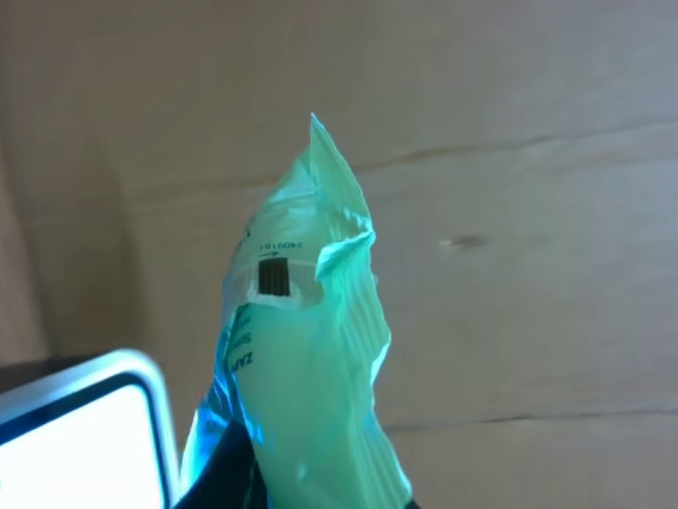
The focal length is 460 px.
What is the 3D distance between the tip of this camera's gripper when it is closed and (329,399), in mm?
28

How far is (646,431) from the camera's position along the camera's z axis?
0.814 ft

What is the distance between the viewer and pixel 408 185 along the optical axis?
0.231 metres

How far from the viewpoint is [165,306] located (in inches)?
9.71

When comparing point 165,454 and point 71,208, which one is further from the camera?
point 71,208

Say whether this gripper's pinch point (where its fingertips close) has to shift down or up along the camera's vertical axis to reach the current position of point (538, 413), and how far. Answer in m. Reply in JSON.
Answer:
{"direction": "down", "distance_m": 0.049}

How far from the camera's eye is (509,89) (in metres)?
0.222

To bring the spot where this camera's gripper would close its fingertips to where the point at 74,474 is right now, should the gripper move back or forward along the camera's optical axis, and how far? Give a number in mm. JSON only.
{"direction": "forward", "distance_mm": 53}

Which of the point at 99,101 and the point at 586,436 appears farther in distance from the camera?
the point at 586,436

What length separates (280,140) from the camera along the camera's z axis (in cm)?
22.9

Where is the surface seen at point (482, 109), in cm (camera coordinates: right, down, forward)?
(6.7, -6.9, 22.4)

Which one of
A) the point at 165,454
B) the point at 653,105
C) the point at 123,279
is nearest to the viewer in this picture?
the point at 165,454

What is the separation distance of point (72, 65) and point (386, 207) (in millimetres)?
179

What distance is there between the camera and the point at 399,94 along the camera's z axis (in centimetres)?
22.4

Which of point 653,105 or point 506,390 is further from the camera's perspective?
point 506,390

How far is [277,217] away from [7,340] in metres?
0.204

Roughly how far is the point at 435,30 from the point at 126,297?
0.689 ft

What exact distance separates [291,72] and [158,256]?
0.119 metres

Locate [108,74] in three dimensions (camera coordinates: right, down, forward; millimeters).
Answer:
(-120, -93, 226)

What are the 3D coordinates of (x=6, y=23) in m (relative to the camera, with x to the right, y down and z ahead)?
(-0.174, -0.121, 0.222)

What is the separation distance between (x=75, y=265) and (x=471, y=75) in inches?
9.00

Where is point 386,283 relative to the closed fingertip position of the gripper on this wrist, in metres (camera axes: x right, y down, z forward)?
(0.033, -0.020, 0.146)

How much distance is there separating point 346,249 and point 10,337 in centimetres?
21.7

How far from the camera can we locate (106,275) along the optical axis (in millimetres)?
244

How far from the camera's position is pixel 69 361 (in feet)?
0.548

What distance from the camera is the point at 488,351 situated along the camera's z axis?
24.5cm

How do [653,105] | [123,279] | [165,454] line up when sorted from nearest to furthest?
[165,454] < [653,105] < [123,279]
